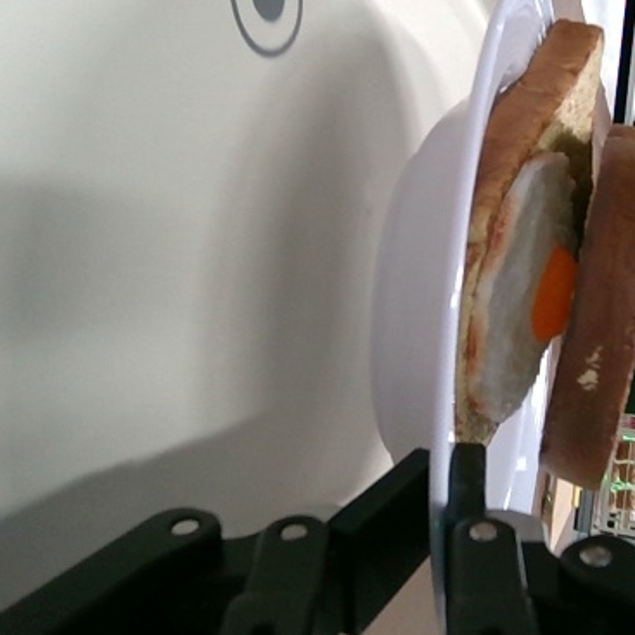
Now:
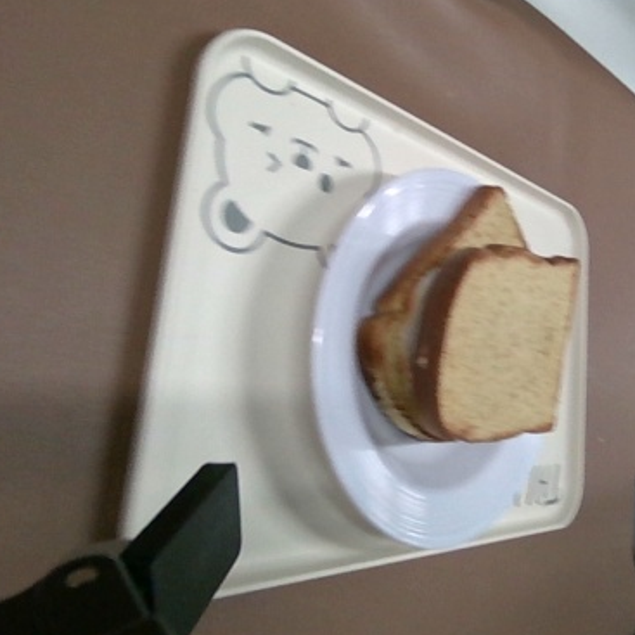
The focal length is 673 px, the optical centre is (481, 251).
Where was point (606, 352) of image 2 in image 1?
hidden
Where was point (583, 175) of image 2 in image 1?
hidden
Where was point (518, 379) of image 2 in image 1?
hidden
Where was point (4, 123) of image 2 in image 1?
out of view
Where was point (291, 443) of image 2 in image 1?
[152, 388]
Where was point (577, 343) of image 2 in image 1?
hidden
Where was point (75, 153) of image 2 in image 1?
out of view
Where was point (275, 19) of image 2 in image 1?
out of view
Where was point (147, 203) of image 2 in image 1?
out of view
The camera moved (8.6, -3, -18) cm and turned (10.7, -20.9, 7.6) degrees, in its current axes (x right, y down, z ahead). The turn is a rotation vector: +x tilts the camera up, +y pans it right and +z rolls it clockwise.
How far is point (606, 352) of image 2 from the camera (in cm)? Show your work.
In image 1: hidden, so can't triangulate
Depth by eye ≈ 65.1 cm
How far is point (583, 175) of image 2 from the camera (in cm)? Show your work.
In image 1: hidden, so can't triangulate
Depth by eye ≈ 65.2 cm
